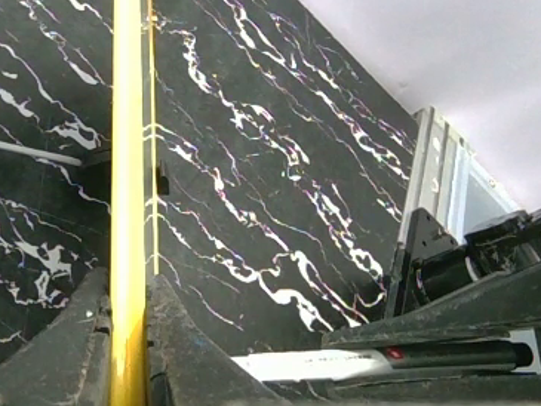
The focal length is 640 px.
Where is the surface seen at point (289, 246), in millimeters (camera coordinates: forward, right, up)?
(559, 14, -37)

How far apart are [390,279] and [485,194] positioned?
0.289 meters

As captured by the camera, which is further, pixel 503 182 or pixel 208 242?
pixel 503 182

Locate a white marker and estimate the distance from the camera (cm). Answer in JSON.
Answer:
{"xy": [352, 363], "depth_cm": 22.5}

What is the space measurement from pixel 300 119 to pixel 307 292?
19.2 cm

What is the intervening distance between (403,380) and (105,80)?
13.89 inches

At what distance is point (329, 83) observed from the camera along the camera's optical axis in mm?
732

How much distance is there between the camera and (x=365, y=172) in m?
0.700

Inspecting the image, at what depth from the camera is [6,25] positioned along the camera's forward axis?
1.444 feet

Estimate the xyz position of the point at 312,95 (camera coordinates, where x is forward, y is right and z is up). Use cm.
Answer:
(69.4, 4.0, 11.2)

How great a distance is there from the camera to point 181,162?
1.668ft

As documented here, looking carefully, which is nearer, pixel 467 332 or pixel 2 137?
pixel 467 332

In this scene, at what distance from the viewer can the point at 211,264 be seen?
483mm

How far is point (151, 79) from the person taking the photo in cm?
52.6

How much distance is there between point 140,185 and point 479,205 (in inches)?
30.43

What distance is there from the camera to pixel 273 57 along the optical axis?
675 mm

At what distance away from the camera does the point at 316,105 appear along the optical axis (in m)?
0.692

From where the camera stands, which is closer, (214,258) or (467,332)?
(467,332)
